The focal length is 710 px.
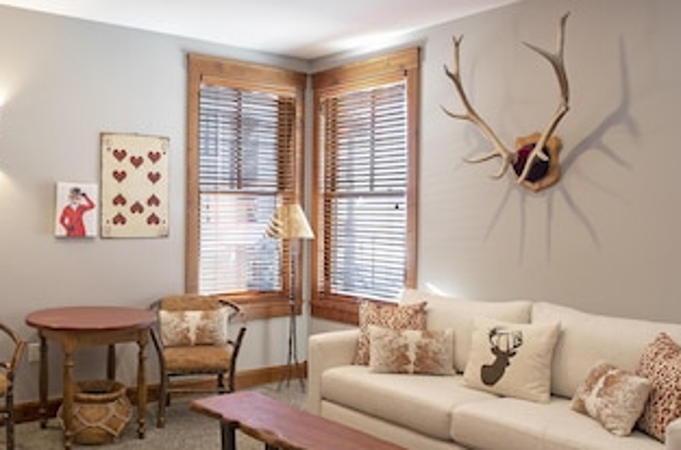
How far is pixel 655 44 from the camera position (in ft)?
12.6

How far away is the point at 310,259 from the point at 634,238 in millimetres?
2631

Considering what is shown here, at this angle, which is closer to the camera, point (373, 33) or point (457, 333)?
point (457, 333)

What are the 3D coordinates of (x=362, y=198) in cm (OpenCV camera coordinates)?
(14, -20, 551)

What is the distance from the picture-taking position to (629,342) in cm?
358

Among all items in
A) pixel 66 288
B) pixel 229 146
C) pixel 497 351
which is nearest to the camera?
pixel 497 351

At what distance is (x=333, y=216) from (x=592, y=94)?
7.49ft

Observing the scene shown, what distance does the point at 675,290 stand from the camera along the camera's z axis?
377 centimetres

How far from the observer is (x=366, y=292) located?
5503 millimetres

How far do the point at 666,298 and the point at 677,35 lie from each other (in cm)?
130

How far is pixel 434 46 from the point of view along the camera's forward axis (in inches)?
194

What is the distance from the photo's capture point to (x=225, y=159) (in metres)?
5.41

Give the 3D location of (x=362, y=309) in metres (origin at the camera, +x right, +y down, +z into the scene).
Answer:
(0.12, 0.54, 4.54)

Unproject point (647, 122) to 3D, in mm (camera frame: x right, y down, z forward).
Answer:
(1523, -516, 3863)

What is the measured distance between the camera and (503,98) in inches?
178

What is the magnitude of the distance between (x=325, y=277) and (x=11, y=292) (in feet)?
8.16

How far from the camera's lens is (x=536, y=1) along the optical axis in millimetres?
4346

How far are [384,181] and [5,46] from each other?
9.10 feet

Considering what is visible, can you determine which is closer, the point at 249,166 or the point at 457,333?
the point at 457,333

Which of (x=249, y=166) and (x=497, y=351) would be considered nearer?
(x=497, y=351)

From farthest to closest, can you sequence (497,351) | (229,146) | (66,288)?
(229,146), (66,288), (497,351)

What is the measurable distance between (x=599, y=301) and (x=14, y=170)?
356cm

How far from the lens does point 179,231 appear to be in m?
5.12
